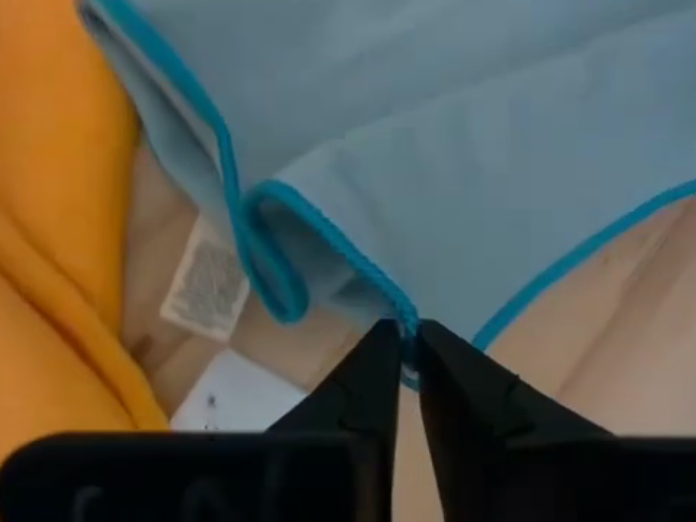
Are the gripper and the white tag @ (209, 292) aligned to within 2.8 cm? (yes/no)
no
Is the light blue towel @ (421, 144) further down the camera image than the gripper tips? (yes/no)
no
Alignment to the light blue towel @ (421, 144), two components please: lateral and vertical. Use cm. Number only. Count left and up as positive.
[-0.8, 3.8]
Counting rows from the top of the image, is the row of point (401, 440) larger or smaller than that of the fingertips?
larger
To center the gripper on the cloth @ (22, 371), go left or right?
left
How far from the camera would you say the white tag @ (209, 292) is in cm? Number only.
16.1
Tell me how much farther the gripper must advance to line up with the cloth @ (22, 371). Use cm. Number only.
1.2
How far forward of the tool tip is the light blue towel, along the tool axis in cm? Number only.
8.6
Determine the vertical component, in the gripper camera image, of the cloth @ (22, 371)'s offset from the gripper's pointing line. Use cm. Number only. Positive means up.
-1.4
